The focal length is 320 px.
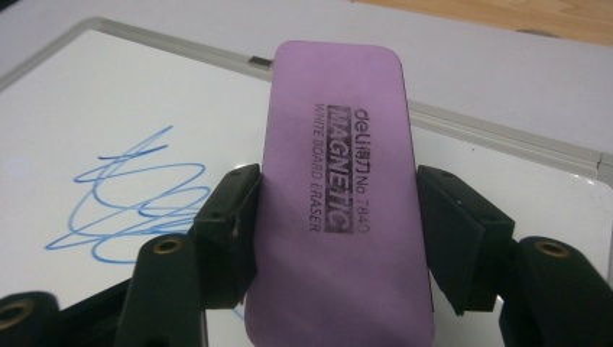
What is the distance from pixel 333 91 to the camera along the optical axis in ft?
0.31

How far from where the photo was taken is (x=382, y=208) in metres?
0.08

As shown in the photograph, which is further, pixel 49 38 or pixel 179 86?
pixel 49 38

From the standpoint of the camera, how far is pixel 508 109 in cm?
19.3

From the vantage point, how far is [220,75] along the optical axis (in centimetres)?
23.4

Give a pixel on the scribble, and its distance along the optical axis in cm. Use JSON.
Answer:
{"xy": [130, 195], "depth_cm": 18.7}

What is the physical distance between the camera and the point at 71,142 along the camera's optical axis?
0.22 meters

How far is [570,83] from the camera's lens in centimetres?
19.9

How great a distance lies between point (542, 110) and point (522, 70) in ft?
0.12

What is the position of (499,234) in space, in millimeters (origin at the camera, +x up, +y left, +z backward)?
(-13, -40, -65)

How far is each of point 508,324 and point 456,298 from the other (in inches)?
0.46

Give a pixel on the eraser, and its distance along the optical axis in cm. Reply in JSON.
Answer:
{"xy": [336, 188], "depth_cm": 8.5}

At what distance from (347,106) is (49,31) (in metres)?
0.39

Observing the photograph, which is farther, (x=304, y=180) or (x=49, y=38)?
(x=49, y=38)

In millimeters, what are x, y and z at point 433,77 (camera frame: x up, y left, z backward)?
(66, -88, -217)

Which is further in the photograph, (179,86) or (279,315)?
(179,86)

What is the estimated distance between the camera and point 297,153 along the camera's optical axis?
0.09m

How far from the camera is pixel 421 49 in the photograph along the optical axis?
0.769ft
